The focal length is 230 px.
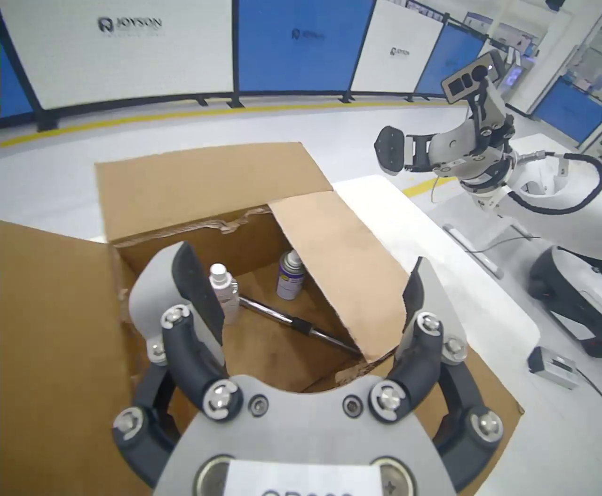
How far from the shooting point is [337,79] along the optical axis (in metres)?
2.60

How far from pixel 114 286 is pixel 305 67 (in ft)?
9.37

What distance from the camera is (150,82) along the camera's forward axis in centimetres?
168.5

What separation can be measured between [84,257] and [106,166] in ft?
0.45

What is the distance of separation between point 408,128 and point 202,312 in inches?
130.55

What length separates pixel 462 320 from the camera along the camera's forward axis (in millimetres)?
451

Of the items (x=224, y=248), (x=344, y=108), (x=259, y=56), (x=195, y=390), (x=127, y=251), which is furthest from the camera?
(x=344, y=108)

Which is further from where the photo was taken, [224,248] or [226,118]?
[226,118]

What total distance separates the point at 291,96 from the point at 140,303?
9.917ft

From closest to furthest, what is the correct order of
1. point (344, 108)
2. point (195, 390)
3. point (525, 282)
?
point (195, 390) < point (525, 282) < point (344, 108)

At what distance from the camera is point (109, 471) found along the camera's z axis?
0.13m

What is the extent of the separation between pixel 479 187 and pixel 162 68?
234.5 centimetres

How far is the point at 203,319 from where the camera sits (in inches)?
3.31

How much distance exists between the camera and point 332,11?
2009mm

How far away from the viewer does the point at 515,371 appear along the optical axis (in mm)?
398

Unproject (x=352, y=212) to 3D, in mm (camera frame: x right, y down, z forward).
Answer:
(71, -55, 337)

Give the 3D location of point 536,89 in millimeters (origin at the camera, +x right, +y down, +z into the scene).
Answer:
(4416, -3037, 3745)

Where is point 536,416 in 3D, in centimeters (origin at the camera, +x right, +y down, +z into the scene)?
(105.9, 77.1, 89.2)

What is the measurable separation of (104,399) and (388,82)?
3.98 meters

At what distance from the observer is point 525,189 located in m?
0.28

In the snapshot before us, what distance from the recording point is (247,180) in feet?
1.05

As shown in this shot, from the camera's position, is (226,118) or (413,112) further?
(413,112)

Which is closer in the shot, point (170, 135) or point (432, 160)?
point (432, 160)
